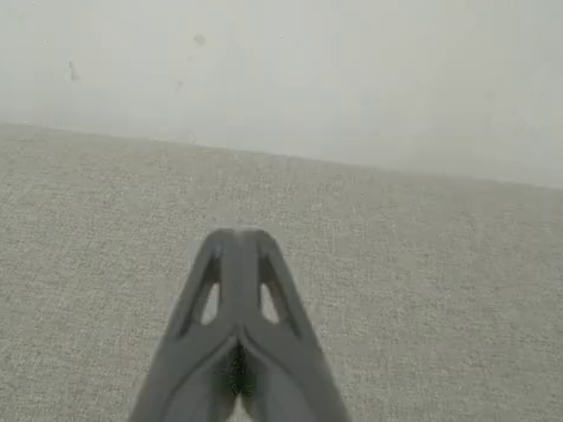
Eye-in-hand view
(1) which is nearer, pixel (303, 109) or pixel (224, 159)
Solution: Pixel (224, 159).
(2) which is nearer, pixel (213, 28) or pixel (453, 262)
Solution: Pixel (453, 262).
(3) which is nearer, pixel (69, 220) or pixel (377, 72)
Solution: Pixel (69, 220).
(4) distance from camera to pixel (310, 245) (m)?
Solution: 0.361m.
(5) How far is pixel (303, 109) located from pixel (377, 72) (m)?
Solution: 0.078m.
(6) I want to know how far pixel (224, 159) is from pixel (453, 262). Give it in m.
Solution: 0.180m.
